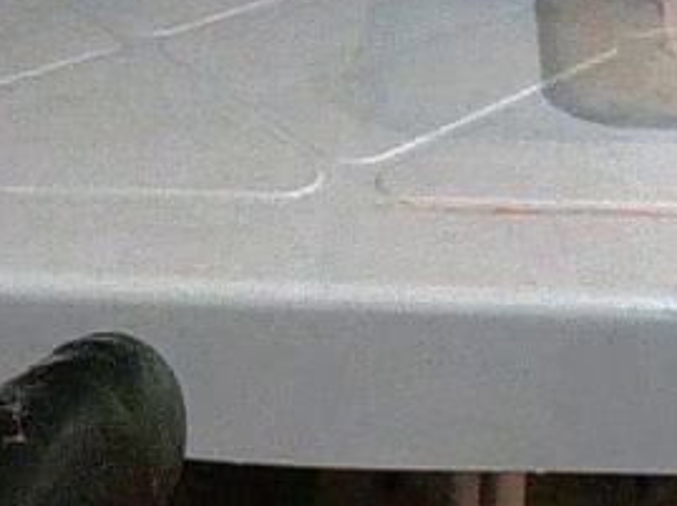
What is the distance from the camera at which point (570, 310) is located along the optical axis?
0.546 ft

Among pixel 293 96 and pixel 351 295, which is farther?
pixel 293 96

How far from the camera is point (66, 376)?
0.09 meters

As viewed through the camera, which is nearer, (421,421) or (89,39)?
(421,421)

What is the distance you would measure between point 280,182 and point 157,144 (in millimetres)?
37

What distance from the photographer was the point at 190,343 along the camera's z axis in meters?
0.18

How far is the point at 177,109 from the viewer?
0.832 ft

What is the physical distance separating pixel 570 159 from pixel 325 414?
7.9cm

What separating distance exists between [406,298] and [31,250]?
0.07 meters

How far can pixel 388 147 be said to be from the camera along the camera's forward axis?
22.6 centimetres

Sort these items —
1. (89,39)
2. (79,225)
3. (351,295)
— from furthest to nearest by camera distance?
1. (89,39)
2. (79,225)
3. (351,295)

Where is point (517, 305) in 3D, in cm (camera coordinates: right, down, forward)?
(3.0, 0.9, 16.8)

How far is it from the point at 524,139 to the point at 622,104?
3.1 cm

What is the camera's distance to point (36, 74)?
11.08 inches

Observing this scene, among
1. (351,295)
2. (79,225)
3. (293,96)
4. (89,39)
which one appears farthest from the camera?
(89,39)

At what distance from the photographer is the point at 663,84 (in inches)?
9.85

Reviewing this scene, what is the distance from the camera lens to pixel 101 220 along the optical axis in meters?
0.20

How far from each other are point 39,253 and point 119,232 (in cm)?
1.5

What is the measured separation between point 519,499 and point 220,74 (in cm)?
50.7

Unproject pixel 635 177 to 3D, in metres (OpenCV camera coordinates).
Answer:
(0.061, -0.015, 0.206)

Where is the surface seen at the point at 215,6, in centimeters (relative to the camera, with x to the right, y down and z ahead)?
(-3.7, -7.5, 32.9)

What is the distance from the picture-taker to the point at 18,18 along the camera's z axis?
0.33 meters
